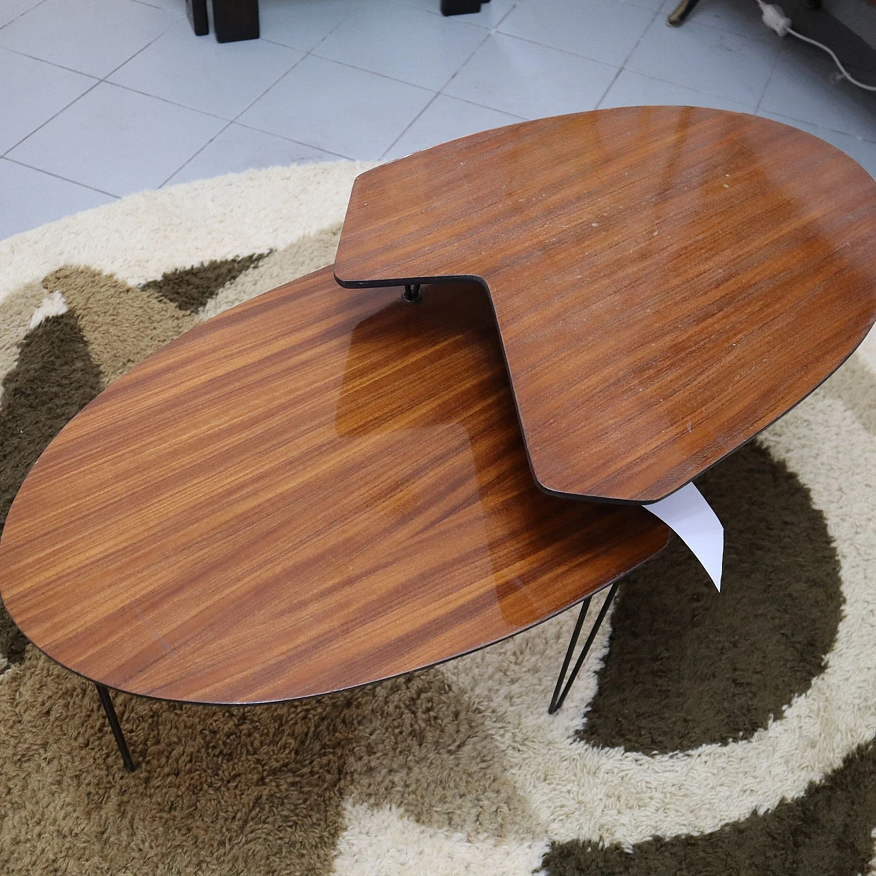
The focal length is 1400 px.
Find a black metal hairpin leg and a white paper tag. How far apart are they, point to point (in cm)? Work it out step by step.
Black metal hairpin leg: at (584, 651), depth ≈ 176.4 cm
White paper tag: at (694, 527), depth ≈ 160.2 cm
Offset across the image ≈ 19.9 cm
Depth offset = 176.4 - 160.2 = 16.2 cm
Straight-line distance = √(offset across the image² + depth offset²) = √(19.9² + 16.2²) = 25.7 cm
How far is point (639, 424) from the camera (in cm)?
158.4
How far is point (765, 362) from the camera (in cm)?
166.7
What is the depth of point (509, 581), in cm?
154.1
